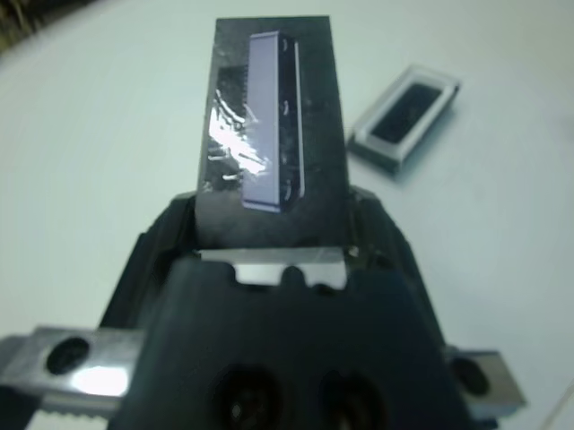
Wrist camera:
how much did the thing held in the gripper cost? i can't tell what it cost from a photo.
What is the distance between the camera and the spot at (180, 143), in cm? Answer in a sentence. That's 26.3 cm.
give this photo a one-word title gripped
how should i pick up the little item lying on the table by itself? line the jaws up with its two long sides and close them gently so it doesn't slip or get scratched.
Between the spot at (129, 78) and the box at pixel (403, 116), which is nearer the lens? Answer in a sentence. The box at pixel (403, 116) is closest.
